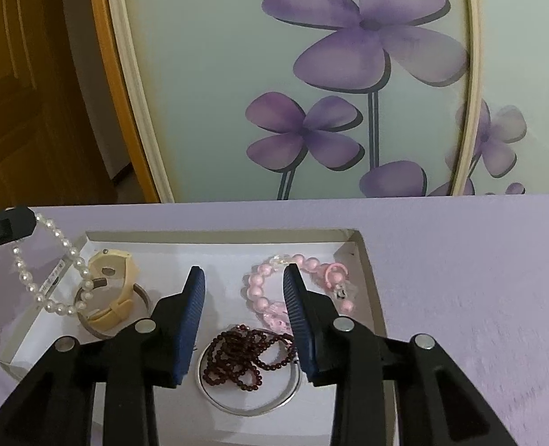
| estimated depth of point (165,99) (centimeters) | 56.7 |
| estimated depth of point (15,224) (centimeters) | 10.6 |
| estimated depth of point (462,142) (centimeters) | 56.6 |
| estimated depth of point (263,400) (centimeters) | 15.2 |
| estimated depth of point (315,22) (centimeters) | 44.7 |
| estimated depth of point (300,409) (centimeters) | 14.6 |
